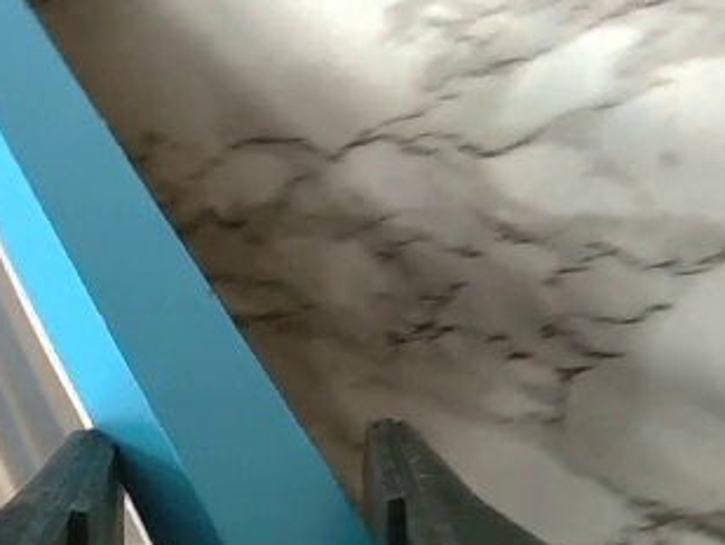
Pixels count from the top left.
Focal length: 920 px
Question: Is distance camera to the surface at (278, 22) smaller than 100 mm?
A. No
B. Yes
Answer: A

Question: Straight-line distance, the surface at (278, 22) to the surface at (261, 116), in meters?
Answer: 0.022 m

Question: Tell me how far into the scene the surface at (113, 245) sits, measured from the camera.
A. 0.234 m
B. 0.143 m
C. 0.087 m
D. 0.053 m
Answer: B

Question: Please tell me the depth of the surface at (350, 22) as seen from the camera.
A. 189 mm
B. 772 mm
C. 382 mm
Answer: A

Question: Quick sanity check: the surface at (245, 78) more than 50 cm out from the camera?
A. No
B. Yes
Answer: A

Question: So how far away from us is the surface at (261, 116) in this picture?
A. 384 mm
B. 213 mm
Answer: B

